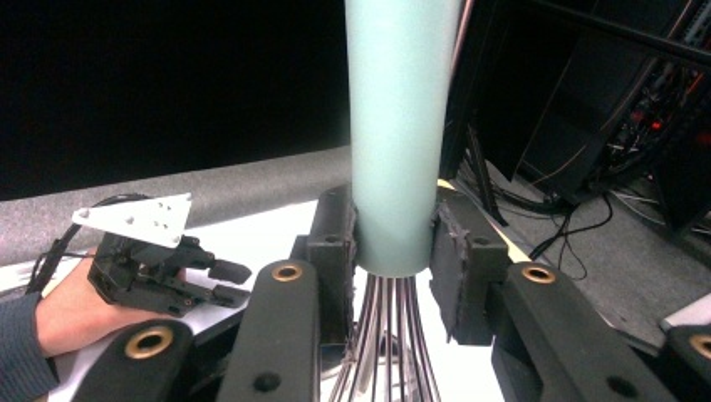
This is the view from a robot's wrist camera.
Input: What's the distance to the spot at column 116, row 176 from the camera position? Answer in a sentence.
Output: The distance from the camera to the spot at column 116, row 176 is 1211 mm.
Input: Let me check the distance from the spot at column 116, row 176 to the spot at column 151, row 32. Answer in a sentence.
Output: The spot at column 116, row 176 and the spot at column 151, row 32 are 501 mm apart.
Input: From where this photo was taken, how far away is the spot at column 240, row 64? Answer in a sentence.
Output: Looking through the camera, the spot at column 240, row 64 is about 1167 mm away.
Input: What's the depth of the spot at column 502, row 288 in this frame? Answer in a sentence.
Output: The distance between the lens and the spot at column 502, row 288 is 73 mm.
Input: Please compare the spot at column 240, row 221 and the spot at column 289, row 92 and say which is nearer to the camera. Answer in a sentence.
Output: In this photo, of the spot at column 240, row 221 and the spot at column 289, row 92, the one closer to the camera is the spot at column 240, row 221.
